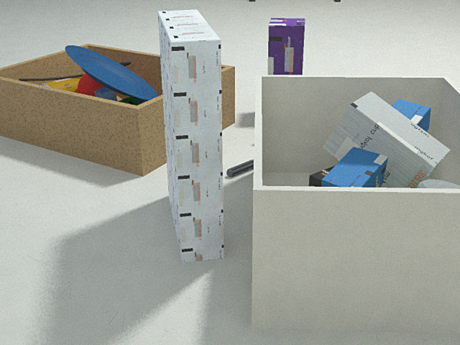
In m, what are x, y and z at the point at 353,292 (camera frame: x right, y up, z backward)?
(0.130, -0.125, -0.606)

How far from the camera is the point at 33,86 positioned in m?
1.043

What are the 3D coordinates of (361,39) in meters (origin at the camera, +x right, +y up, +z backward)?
(0.432, 0.439, -1.905)

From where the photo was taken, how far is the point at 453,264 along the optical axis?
58.6 cm

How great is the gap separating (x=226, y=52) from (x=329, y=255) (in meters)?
1.260

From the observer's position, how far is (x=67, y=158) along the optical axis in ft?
3.442

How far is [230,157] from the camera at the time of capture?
1.050 meters

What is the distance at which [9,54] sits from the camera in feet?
5.731

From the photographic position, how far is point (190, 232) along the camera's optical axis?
72.9 cm

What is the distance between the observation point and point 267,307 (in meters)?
0.620

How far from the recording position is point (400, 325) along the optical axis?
2.042 feet

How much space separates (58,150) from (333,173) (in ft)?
1.903

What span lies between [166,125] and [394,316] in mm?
400

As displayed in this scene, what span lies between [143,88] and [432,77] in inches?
21.73

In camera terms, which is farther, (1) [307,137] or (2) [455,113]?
(1) [307,137]

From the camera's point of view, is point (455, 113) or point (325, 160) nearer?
point (455, 113)

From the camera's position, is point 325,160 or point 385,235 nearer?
point 385,235
